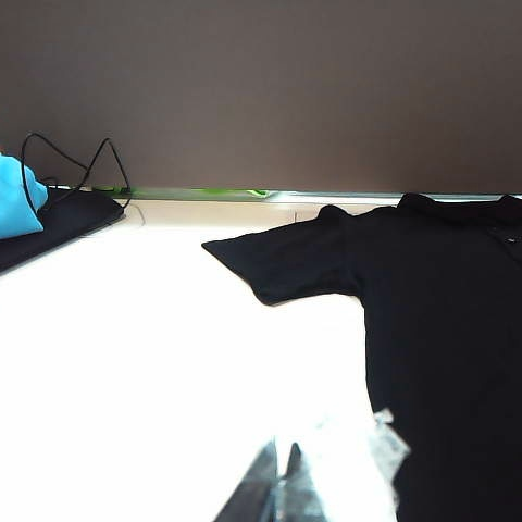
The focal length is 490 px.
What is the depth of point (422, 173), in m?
0.74
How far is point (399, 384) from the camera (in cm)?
37.0
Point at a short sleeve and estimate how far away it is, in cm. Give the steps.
Location: (291, 261)
Opposite edges: (224, 264), (346, 249)
Apparent size = sqrt((346 - 224)^2 + (264 - 249)^2) = 123 px
Physical size: about 14.5 cm
Depth = focal length * physical size / apparent size = 490 * 14.5 / 123 = 57.8 cm
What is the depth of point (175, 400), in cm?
35.3
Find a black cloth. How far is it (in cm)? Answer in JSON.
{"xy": [519, 325], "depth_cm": 45.0}
